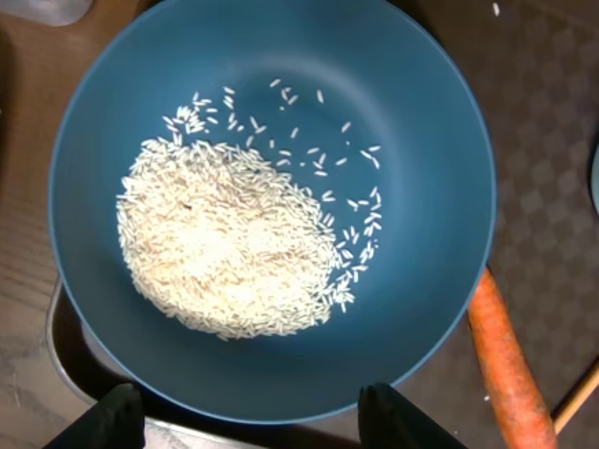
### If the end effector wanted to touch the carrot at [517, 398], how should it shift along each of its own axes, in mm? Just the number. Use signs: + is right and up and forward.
[+150, -114, +117]

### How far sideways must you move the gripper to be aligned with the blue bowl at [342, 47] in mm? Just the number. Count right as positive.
+44

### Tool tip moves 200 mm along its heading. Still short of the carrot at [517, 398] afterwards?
No.

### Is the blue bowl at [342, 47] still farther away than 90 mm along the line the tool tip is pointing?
Yes.

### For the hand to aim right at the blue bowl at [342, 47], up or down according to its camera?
up

